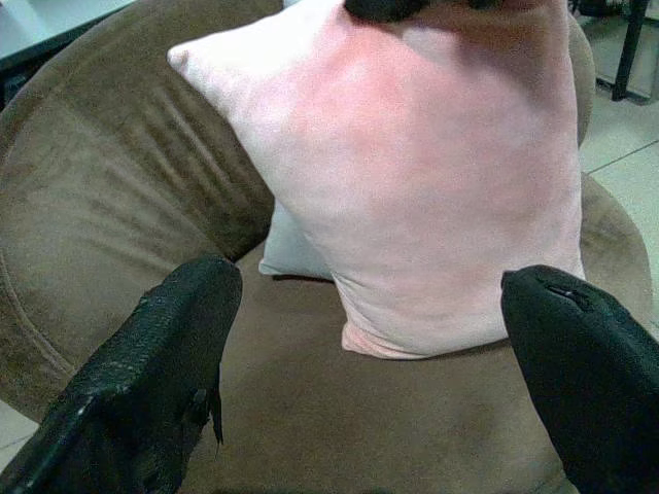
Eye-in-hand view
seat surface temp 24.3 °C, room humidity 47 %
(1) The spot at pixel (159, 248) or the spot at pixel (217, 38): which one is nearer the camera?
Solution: the spot at pixel (217, 38)
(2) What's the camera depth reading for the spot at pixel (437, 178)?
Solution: 33.4 centimeters
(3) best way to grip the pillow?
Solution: Pinch the soft fabric gently, don't yank
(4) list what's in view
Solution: pink pillow, pale pillow behind it, brown seat, black gripper fingers, tiled floor, part of a table
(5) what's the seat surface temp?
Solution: The seat surface is at 24.3 °C.
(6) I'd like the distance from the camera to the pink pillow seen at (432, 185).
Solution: 33.7 centimeters
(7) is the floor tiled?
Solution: Yes, the floor is tiled.
